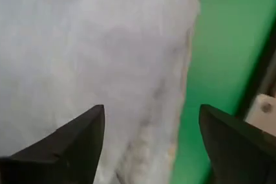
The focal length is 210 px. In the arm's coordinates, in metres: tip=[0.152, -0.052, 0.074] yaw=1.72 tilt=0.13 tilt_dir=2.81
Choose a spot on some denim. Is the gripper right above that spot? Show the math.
Denim: pixel (44, 47)
Spot straight below the gripper: (140, 79)
Gap right in the picture ≈ -0.081 m
Gap up in the picture ≈ 0.028 m
Picture right, in the arm's axes = (cos(yaw), sin(yaw)) = (cos(1.72), sin(1.72)) = (-0.149, 0.989)
Picture up, in the arm's axes = (-sin(yaw), cos(yaw)) = (-0.989, -0.149)
Move = gap right × picture right + gap up × picture up = -0.081 × (-0.149, 0.989) + 0.028 × (-0.989, -0.149) = (-0.016, -0.084) m
New position = tip + move = (0.152, -0.052) + (-0.016, -0.084) = (0.136, -0.136) m
Distance to move = √((-0.016)² + (-0.084)²) = 0.086 m
Lined up (within 0.02 m)? 0.086 ≥ 0.02, so no
